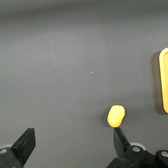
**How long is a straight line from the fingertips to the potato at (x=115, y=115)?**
Approximately 39.8 cm.

